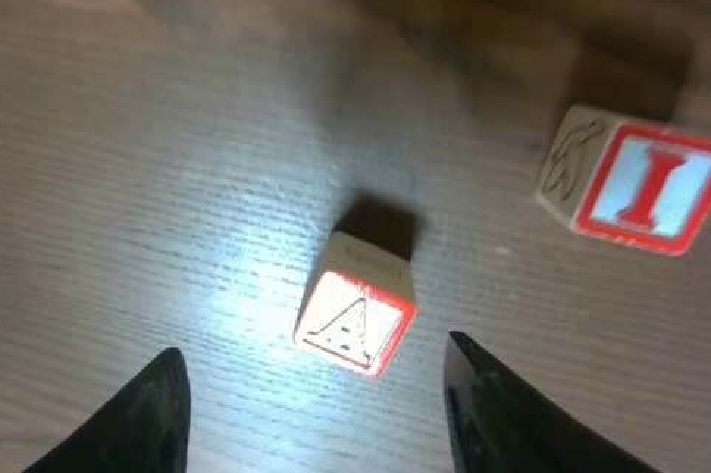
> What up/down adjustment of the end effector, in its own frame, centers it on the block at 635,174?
Up 0.030 m.
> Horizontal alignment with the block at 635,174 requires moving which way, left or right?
Right.
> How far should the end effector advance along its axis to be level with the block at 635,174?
0.038 m.
